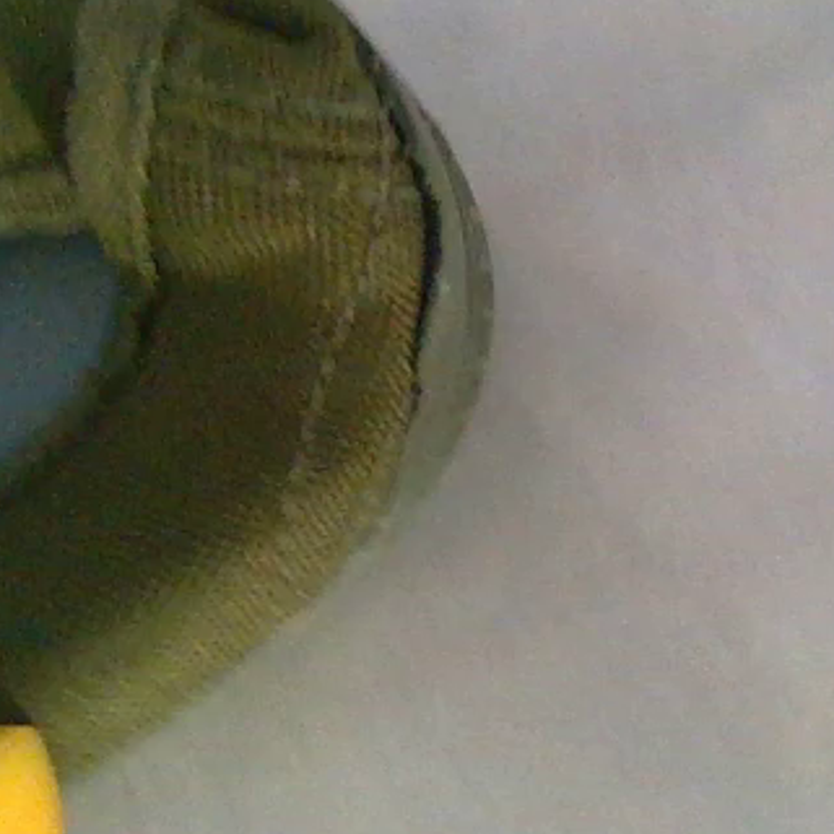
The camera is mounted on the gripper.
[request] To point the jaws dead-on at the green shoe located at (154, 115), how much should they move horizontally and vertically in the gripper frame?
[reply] Left by 3.8 centimeters, up by 5.4 centimeters.
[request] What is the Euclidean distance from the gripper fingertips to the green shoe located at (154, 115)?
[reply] 7.1 centimeters.
